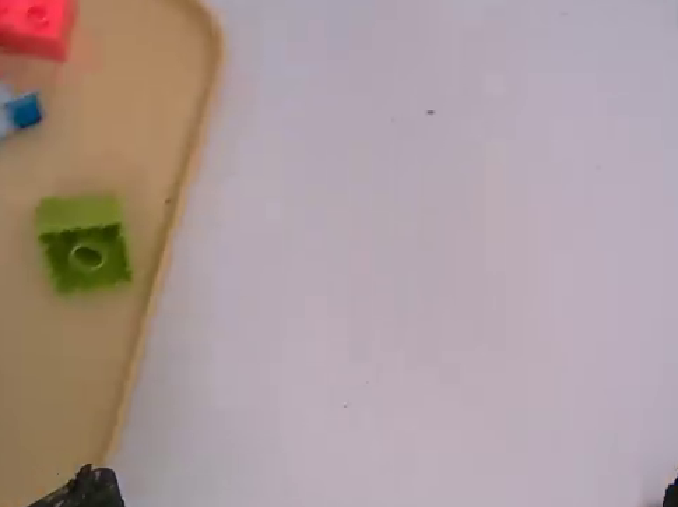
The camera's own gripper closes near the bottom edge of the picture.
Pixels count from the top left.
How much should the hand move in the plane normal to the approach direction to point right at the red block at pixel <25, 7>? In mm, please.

Shift 158 mm to the left and 84 mm up.

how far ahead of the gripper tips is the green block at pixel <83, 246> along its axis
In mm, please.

That'd be 139 mm.

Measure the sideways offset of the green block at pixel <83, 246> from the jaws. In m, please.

0.124 m to the left or so.

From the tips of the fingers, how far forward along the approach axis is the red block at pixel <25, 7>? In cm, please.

Roughly 20.0 cm.

